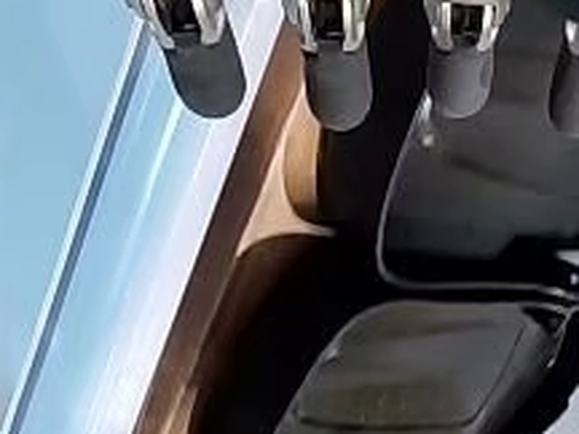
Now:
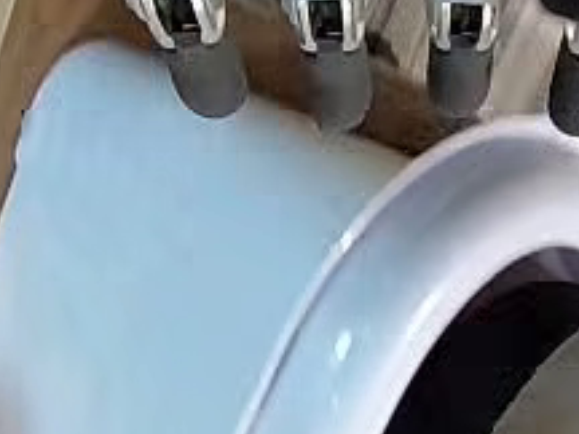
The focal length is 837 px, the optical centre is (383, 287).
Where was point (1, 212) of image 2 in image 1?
out of view
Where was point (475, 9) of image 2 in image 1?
on the gripper
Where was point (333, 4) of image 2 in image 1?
on the gripper
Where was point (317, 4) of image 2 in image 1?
on the gripper
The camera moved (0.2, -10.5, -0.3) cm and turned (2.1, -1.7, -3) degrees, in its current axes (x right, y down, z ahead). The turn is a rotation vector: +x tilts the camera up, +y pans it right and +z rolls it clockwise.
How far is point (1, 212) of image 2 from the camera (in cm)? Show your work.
In image 1: out of view, so can't triangulate
Estimated depth ≈ 44.7 cm
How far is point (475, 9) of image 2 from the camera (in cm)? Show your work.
In image 1: it moves with the camera, so can't triangulate
Estimated depth ≈ 16.0 cm
